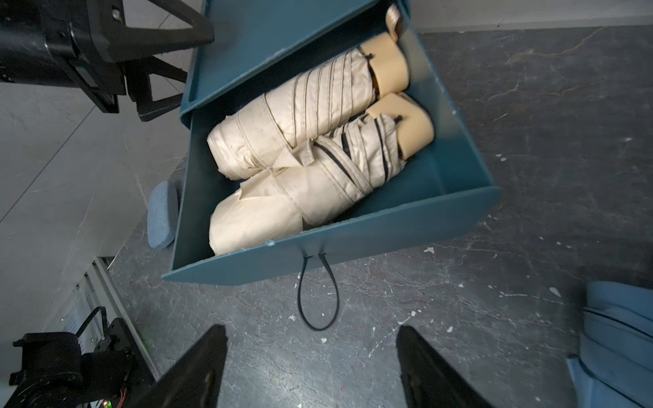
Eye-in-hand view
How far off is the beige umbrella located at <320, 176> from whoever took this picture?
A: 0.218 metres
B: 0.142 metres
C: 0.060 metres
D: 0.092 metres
B
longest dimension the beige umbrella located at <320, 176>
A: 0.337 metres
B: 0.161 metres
B
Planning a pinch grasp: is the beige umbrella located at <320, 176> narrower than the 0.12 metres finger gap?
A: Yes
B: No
A
